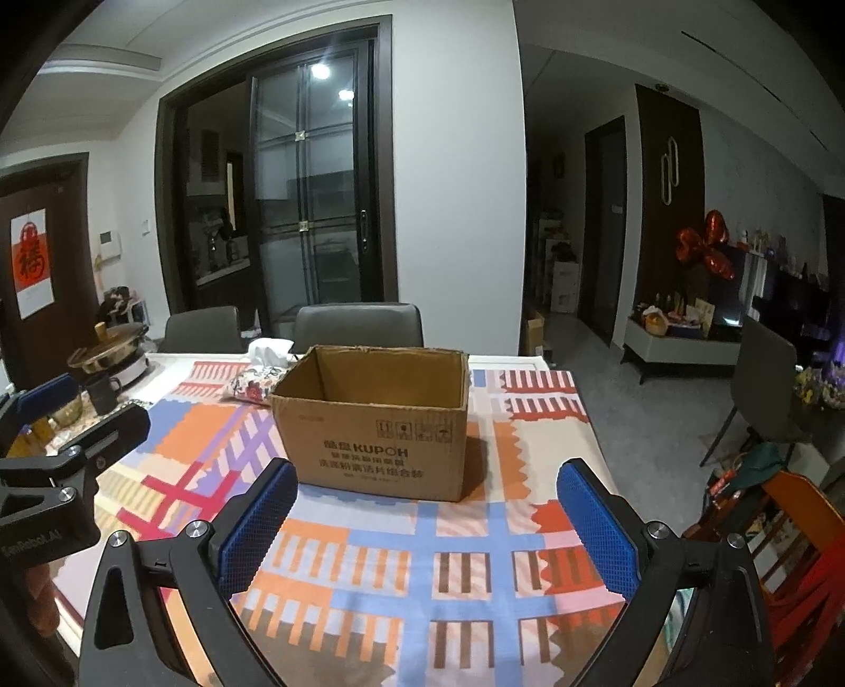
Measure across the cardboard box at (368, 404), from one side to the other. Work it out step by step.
True span ≈ 20.5 cm
Edge pixels: (364, 492), (372, 348)
Span in pixels = √((372 − 364)² + (492 − 348)²) = 144 px
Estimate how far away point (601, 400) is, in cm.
189.2
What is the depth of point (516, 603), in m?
0.26
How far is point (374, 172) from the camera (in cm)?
136.1
